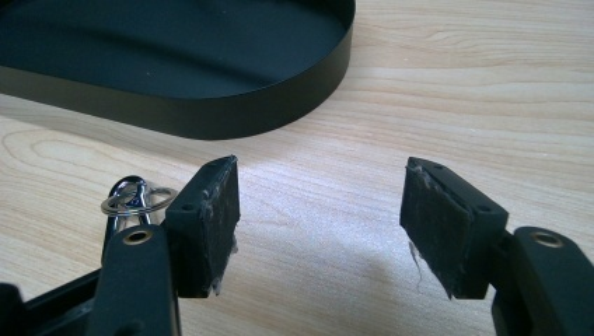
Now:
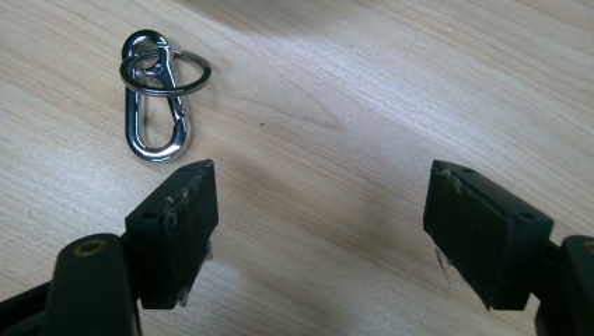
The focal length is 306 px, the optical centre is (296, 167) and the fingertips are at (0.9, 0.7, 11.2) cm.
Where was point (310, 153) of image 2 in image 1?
[270, 252]
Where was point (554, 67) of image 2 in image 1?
[466, 143]
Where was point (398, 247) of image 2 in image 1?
out of view
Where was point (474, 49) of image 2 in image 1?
[394, 143]
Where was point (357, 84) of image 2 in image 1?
[303, 186]
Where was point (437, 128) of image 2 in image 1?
[382, 207]
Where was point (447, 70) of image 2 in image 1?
[377, 162]
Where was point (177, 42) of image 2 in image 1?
[154, 182]
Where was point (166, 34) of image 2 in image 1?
[145, 178]
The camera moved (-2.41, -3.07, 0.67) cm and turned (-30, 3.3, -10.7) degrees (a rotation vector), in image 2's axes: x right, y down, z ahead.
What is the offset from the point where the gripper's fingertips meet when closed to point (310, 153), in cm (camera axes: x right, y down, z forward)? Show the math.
Same point in image 1: (270, 252)
Lens distortion: small
Without the rotation = (270, 252) rotated by (30, -3.3, 10.7) degrees = (252, 81)
Shift in y = 81 - 153 = -72 px
Pixels from centre = 81 - 167 = -86 px
Depth = (focal length * move down - pixels from centre * move ahead) / shift = (306 * (-3.07) - (-86) * 0.67) / (-72) = (-939.42 - (-57.62)) / (-72) = -881.8 / (-72) = 12.2 cm
Right of the camera = (x - centre x) * depth / focal length = (310 - 296) * 12.2 / 306 = 0.6 cm
Down from the camera = (y - centre y) * depth / focal length = (153 - 167) * 12.2 / 306 = -0.6 cm
Offset = (right, down, depth) - fingertips = (0.6, -0.6, 12.2) - (0.9, 0.7, 11.2) = (-0.3, -1.3, 1.0) cm
Between the fingers? maybe
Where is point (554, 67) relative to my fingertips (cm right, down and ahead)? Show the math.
Same point in image 1: (466, 143)
Lens distortion: small
Without the rotation = (466, 143) rotated by (30, -3.3, 10.7) degrees = (488, 1)
Shift in x = 488 - 554 = -66 px
Pixels from centre = 488 - 296 = 192 px
Depth = (focal length * move right - pixels from centre * move ahead) / shift = (306 * (-2.41) - 192 * 0.67) / (-66) = (-737.46 - 128.64) / (-66) = -866.1 / (-66) = 13.1 cm
Right of the camera: about 11.2 cm
Down from the camera: about -4.3 cm
Offset = (right, down, depth) - fingertips = (11.2, -4.3, 13.1) - (0.9, 0.7, 11.2) = (10.3, -5.0, 1.9) cm
Between the fingers? no
